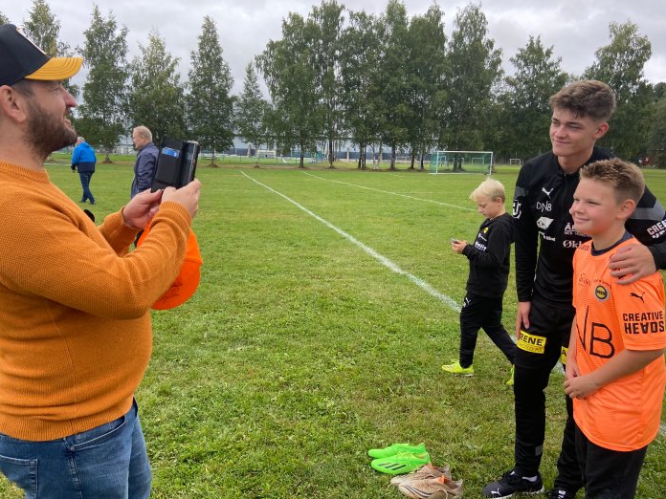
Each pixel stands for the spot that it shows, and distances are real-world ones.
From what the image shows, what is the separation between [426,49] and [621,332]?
181ft

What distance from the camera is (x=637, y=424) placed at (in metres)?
2.10

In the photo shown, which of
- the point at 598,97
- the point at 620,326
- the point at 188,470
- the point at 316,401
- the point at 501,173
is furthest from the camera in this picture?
the point at 501,173

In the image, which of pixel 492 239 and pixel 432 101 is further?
pixel 432 101

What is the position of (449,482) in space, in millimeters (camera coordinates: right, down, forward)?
(755, 1516, 3026)

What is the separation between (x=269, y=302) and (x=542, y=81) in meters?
60.0

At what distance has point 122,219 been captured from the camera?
6.69 feet

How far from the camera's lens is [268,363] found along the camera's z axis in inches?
183

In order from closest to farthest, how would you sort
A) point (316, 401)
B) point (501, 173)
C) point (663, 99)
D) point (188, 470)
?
point (188, 470)
point (316, 401)
point (501, 173)
point (663, 99)

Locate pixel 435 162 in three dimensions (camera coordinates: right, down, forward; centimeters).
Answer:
(1125, -959, 5116)

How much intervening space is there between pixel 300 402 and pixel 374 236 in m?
7.61

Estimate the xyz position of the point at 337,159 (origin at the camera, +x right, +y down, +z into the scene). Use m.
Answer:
(0.69, -15.09, 77.46)

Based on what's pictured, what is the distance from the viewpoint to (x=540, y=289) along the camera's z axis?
3.01 meters

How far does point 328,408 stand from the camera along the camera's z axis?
391 cm

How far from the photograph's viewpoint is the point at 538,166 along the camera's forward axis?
302 cm

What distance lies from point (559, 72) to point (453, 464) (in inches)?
2536

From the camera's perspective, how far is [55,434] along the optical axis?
1.44 metres

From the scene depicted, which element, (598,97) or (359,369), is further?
(359,369)

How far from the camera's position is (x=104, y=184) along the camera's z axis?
2271 centimetres

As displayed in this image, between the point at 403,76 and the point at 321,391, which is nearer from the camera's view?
the point at 321,391

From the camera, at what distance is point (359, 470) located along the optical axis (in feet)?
10.5

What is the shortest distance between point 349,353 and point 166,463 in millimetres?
2247

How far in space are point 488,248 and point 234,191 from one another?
18531 mm
